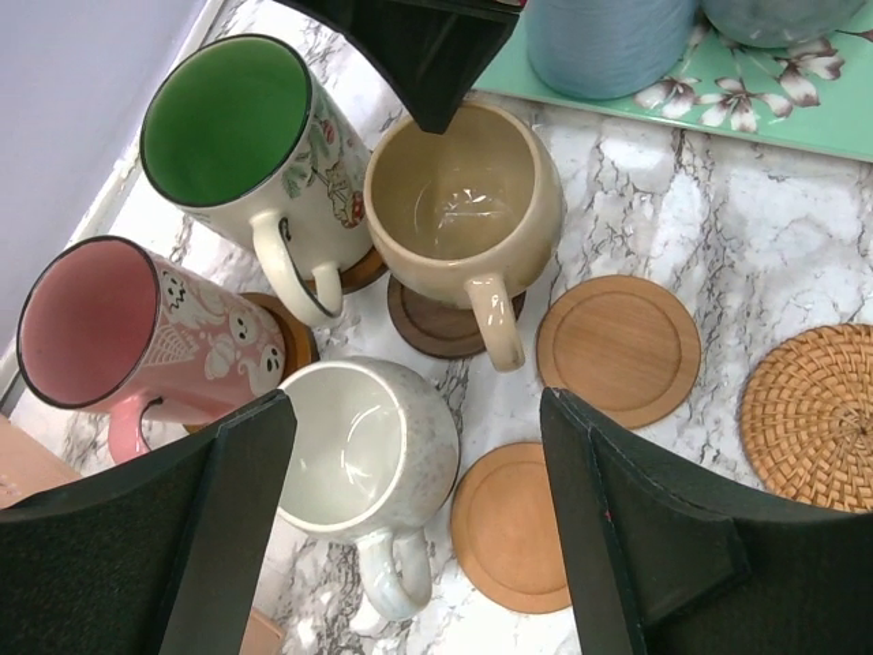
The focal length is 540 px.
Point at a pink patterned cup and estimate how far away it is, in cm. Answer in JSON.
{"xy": [126, 335], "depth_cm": 29.9}
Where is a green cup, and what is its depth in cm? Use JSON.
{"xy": [247, 143], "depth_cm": 33.9}
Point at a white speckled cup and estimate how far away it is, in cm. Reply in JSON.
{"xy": [377, 450], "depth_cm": 32.2}
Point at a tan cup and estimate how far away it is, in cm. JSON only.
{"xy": [465, 205], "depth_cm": 30.0}
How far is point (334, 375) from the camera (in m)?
0.263
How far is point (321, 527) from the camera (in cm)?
23.4
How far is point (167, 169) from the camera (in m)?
0.287
